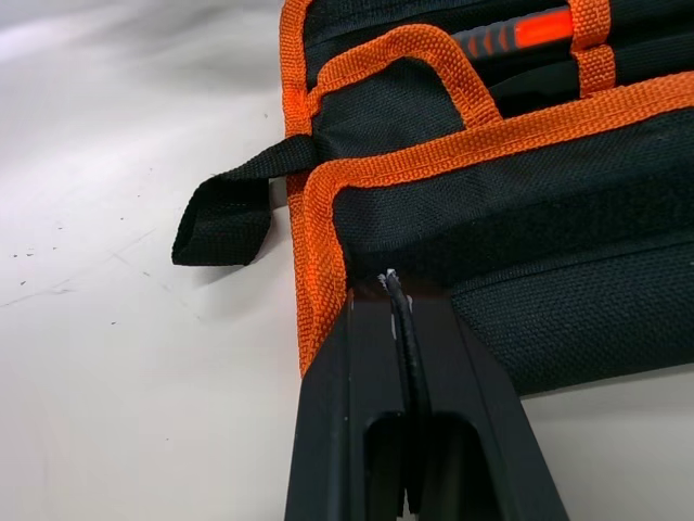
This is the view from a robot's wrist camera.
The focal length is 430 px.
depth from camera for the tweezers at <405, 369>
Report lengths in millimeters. approximately 67mm
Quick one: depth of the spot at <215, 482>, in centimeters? approximately 9.1cm
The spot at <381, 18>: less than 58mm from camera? no
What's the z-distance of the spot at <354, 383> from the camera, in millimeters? approximately 61mm
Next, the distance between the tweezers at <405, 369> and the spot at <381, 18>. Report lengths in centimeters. approximately 12.1cm
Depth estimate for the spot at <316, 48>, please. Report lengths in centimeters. approximately 14.6cm
